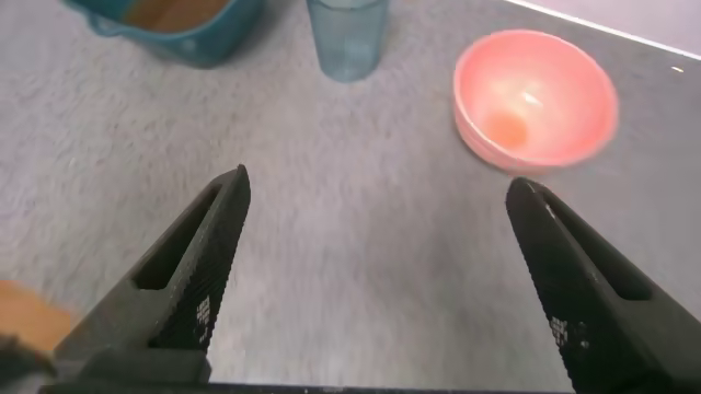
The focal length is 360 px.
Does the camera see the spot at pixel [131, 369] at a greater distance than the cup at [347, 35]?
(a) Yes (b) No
(b)

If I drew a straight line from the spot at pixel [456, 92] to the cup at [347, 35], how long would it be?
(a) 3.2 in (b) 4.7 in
(b)

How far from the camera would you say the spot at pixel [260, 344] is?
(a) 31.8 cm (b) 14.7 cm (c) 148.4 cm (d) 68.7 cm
(a)

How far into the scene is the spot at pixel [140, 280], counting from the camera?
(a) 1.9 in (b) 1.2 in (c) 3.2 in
(c)

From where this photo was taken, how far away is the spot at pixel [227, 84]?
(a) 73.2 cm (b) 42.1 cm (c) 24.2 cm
(b)

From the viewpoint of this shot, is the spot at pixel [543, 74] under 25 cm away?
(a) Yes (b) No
(b)

